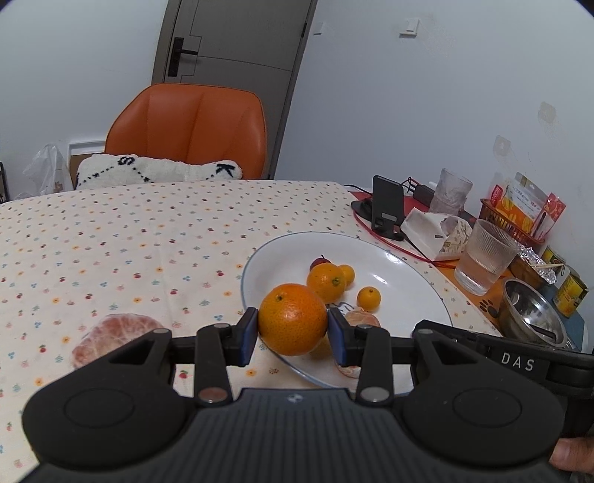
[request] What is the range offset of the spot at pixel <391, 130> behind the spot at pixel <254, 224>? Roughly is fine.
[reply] 65 cm
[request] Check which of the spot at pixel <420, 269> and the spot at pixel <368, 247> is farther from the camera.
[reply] the spot at pixel <420, 269>
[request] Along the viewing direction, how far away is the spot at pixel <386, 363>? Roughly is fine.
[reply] 8 cm
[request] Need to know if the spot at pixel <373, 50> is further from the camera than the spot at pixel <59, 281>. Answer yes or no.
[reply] yes
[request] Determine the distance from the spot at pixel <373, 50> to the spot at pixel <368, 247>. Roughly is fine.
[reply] 118 cm
